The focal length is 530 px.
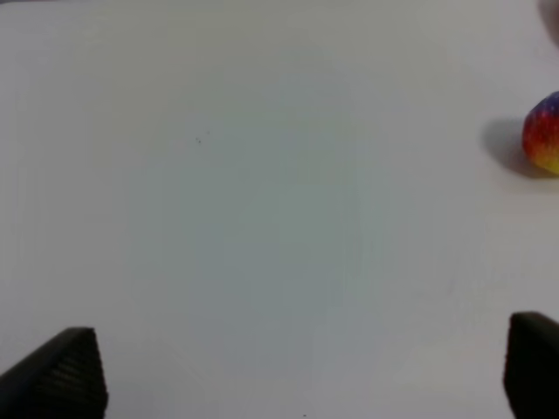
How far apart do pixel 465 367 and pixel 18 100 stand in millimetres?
378

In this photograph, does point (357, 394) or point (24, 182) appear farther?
point (24, 182)

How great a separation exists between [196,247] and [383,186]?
128 millimetres

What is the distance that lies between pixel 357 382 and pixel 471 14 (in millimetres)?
345

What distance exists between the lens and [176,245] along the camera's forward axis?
0.333 meters

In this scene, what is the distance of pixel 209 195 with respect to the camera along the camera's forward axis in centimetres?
35.6

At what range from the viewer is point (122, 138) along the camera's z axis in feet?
1.295

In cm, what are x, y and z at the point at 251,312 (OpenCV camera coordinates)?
(-1.6, 6.0, 30.3)

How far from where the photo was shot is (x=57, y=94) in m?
0.429

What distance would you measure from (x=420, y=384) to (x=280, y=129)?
7.94 inches

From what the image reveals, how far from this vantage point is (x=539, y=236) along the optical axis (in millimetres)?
321

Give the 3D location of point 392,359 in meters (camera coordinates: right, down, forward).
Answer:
(0.060, 0.080, 0.281)

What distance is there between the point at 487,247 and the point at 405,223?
0.161 feet

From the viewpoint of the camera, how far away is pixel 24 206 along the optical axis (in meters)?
0.360

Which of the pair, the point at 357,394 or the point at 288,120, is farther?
the point at 288,120

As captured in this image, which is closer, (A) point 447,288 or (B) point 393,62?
(A) point 447,288

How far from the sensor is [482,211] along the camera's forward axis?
33.5cm

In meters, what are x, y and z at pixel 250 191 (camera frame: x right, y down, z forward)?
(-0.019, -0.010, 0.357)

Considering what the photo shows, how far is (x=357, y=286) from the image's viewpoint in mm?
308

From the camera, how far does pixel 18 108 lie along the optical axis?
42.1cm
